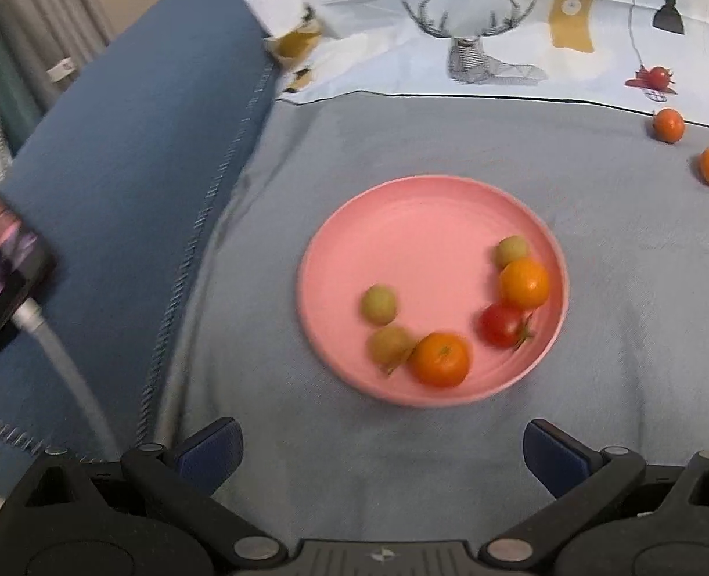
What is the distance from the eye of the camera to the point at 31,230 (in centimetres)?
21.9

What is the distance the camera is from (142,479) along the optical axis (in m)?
0.078

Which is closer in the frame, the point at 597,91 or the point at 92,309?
the point at 92,309

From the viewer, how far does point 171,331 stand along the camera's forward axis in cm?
32.3

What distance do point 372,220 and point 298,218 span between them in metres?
0.070

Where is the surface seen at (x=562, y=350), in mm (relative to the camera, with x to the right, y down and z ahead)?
(151, 44, 287)

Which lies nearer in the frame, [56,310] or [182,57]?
[56,310]

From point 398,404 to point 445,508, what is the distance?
0.257ft

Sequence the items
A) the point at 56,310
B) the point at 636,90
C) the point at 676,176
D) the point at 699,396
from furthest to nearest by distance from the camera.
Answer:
1. the point at 636,90
2. the point at 676,176
3. the point at 699,396
4. the point at 56,310

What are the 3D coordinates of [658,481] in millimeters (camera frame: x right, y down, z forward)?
(68, 43, 72)

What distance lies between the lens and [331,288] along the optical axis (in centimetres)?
33.7

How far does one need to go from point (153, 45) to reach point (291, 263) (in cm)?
28.7

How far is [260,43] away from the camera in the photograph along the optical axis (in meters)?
0.474

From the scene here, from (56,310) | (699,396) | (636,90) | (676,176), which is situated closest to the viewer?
(56,310)

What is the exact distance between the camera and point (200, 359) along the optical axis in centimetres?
32.3

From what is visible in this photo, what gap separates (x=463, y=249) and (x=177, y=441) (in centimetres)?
27.0

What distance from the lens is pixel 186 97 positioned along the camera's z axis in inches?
14.06

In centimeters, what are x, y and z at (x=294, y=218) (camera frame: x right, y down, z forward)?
(-5.5, -6.4, 38.9)

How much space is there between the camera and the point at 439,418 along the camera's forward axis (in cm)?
27.9

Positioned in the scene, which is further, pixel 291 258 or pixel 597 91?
pixel 597 91

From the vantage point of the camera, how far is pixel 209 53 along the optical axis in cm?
39.2

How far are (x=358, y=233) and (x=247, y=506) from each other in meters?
0.230

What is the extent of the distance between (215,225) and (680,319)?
425 millimetres
